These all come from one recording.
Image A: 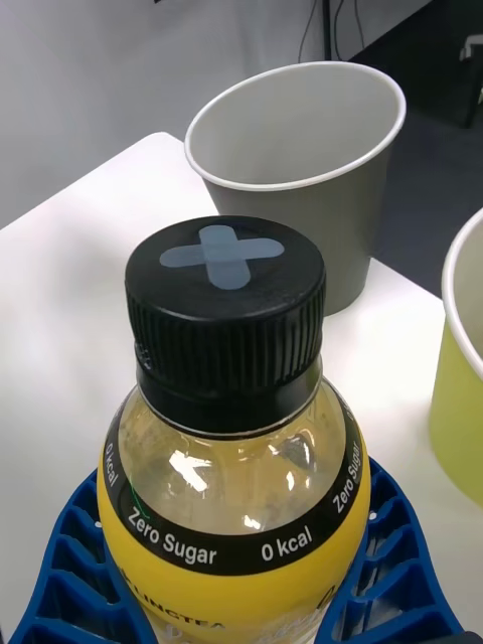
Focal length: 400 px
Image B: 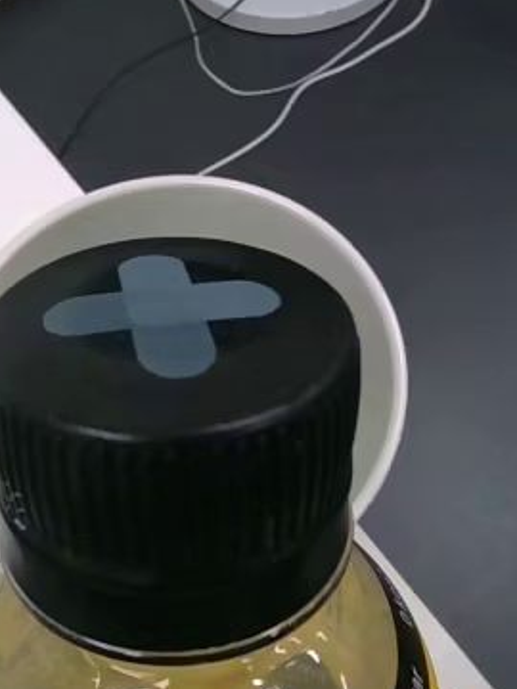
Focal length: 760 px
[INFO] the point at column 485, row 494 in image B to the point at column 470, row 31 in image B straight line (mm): 1030
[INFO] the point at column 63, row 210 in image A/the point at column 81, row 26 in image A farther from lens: point at column 81, row 26 in image A
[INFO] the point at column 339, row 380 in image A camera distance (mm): 460
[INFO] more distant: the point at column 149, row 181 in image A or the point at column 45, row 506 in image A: point at column 149, row 181 in image A
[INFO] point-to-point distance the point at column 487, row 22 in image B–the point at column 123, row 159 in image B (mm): 835
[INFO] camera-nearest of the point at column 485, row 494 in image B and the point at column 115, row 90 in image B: point at column 485, row 494 in image B
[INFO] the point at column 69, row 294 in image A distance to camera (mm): 654
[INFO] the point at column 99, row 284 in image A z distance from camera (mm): 652
